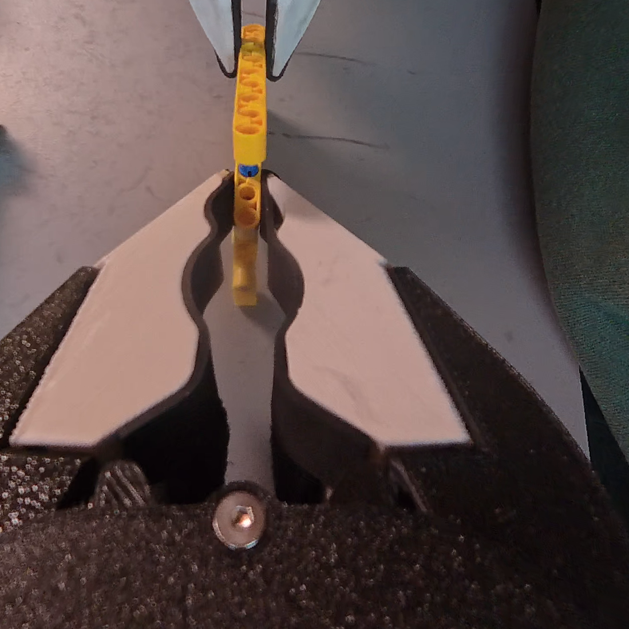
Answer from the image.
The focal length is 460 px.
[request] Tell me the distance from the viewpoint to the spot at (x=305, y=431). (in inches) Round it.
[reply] That's 3 inches.
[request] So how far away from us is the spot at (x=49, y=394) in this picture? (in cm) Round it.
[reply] Its depth is about 7 centimetres.
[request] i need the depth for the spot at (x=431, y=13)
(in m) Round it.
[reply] About 0.18 metres.
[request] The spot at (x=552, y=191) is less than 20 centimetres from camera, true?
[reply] Yes
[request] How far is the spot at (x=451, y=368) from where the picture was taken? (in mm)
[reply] It's 82 millimetres away.
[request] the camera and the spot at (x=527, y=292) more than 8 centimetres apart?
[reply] Yes
